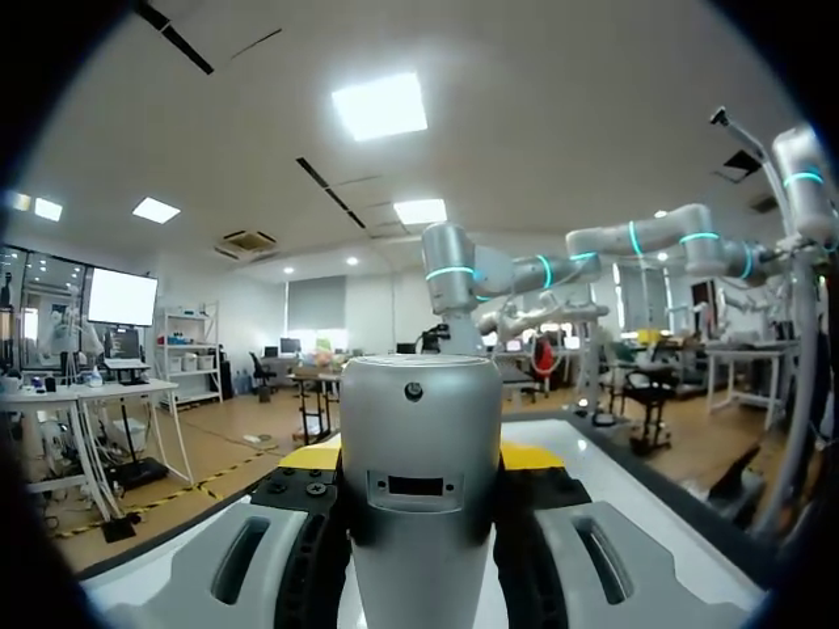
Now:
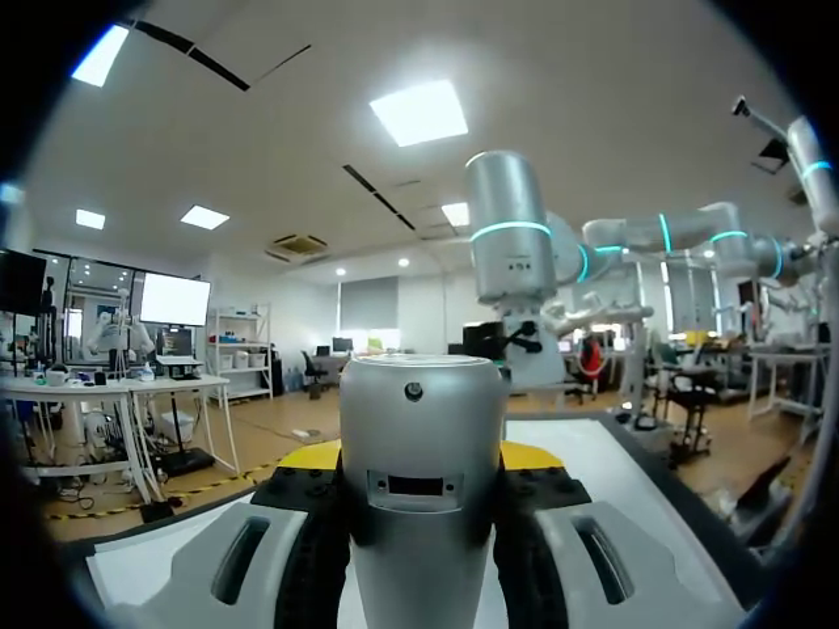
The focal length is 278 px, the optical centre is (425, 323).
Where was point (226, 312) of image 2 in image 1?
[174, 312]
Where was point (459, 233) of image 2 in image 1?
[410, 232]
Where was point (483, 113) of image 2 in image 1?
[445, 109]
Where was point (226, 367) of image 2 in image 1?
[174, 370]
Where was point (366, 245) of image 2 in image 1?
[315, 243]
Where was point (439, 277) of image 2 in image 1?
[388, 276]
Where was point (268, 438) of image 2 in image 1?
[219, 444]
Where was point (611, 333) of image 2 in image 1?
[562, 332]
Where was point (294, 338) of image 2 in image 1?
[241, 339]
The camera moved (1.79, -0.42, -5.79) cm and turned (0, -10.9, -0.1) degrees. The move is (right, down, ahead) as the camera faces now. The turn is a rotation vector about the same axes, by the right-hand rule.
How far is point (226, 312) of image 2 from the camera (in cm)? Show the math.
Match in image 1: (174, 312)
Lens distortion: too large to triangulate
Estimated depth ~ 372.1 cm
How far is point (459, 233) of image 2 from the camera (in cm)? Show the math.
Match in image 1: (410, 232)
Lens distortion: small
With the camera's turn undone = (410, 232) rotated by (0, 10.9, 0.1) degrees = (463, 231)
Parallax in x = 463 - 459 = 4 px, too small to triangulate
Estimated depth ~ 405.7 cm
